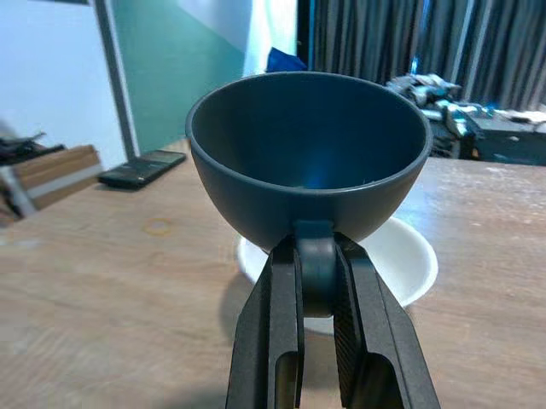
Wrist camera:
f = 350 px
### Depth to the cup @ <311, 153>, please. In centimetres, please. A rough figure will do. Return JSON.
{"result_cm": 18}

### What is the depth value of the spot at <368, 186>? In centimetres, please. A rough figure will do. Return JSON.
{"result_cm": 10}

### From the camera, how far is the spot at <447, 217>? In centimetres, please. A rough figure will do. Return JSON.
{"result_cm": 39}

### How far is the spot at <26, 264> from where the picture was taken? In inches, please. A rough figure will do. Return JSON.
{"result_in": 13}

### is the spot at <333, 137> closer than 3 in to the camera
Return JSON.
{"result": false}

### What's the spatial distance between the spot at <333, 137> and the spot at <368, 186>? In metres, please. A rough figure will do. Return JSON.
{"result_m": 0.08}

